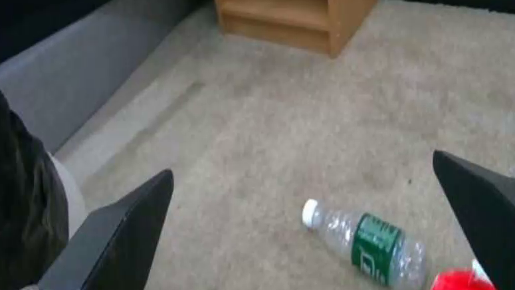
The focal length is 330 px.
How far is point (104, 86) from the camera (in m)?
0.864
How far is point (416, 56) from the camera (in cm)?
79.4
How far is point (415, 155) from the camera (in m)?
0.591
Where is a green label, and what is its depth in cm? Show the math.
Position in the image: (377, 237)
Opposite edges: (353, 243), (392, 253)
Apparent span = sqrt((392 - 353)**2 + (253 - 243)**2) = 40 px
Actual span ~ 5.1 cm
Depth = focal length * actual span / apparent span = 330 * 5.1 / 40 = 42.1 cm
